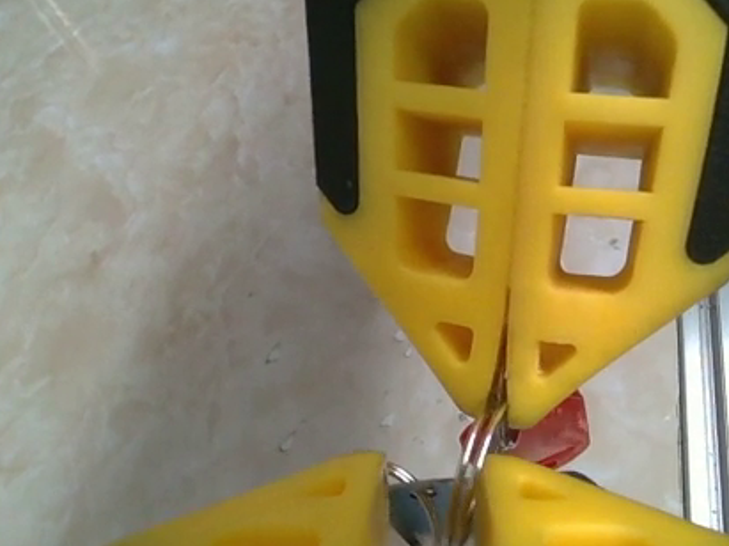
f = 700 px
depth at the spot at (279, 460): 15 inches
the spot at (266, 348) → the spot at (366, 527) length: 13 inches
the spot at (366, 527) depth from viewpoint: 3 inches
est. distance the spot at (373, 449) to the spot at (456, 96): 12 inches
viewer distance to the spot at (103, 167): 20 inches
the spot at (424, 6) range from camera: 3 inches
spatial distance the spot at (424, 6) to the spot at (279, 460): 13 inches
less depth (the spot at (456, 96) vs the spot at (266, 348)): the spot at (456, 96)
